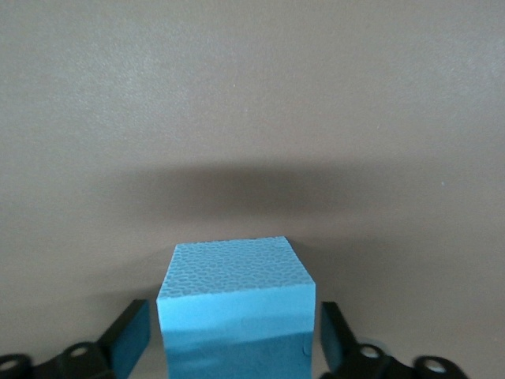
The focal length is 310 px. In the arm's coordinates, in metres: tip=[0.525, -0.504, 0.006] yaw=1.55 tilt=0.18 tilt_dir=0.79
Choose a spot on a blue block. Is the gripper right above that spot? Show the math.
Blue block: pixel (236, 315)
Where the gripper would land: (235, 308)
Error right in the image ≈ -0.001 m
Error up in the image ≈ 0.024 m, after correcting for the viewing angle (in raw pixels, the point is below the landing spot)
Image right, in the arm's axes = (cos(yaw), sin(yaw)) = (cos(1.55), sin(1.55)) = (0.021, 1.000)
Image up, in the arm's axes = (-sin(yaw), cos(yaw)) = (-1.000, 0.021)
Move = error right × image right + error up × image up = -0.001 × (0.021, 1.000) + 0.024 × (-1.000, 0.021) = (-0.024, 0.000) m
Target = tip + move = (0.525, -0.504) + (-0.024, 0.000) = (0.501, -0.504) m
Length of the move = √((-0.024)² + 0.000²) = 0.024 m
Lined up (within 0.02 m)? 0.024 ≥ 0.02, so no
